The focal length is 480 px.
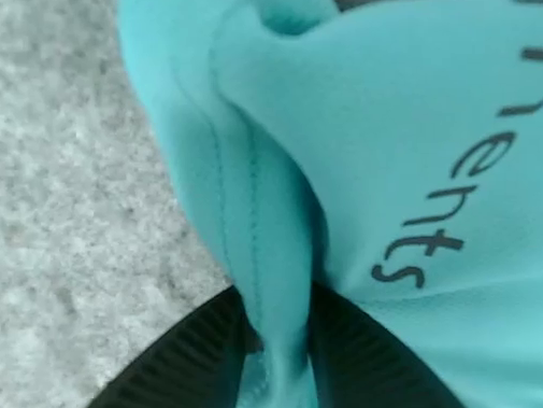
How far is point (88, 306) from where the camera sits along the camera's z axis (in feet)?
0.390

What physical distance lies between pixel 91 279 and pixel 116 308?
0.010 m

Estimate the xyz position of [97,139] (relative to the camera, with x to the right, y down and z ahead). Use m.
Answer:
(-0.033, -0.012, 0.094)

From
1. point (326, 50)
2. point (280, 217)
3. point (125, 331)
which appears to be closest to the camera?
point (326, 50)

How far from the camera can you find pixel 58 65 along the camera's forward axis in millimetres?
86

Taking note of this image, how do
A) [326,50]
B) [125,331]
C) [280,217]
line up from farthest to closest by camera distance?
[125,331], [280,217], [326,50]

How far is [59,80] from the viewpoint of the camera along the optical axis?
0.286 ft

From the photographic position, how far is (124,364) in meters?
0.131

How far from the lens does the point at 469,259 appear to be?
106mm

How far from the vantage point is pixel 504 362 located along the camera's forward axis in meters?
0.123

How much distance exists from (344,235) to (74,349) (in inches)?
3.05

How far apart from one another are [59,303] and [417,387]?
8.4cm

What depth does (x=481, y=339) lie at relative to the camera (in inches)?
4.70

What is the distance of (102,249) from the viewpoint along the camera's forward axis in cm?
10.9

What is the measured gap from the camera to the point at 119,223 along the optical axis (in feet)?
0.343

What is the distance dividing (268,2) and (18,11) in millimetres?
41

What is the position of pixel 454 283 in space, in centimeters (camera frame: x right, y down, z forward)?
(4.3, 1.9, 11.1)

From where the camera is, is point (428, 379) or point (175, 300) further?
point (175, 300)

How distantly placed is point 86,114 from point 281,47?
0.128 feet

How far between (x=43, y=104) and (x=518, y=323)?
114 millimetres

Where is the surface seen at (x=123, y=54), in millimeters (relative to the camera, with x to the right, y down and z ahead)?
(-25, -25, 83)

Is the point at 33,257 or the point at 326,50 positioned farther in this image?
the point at 33,257

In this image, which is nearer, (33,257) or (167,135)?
(167,135)
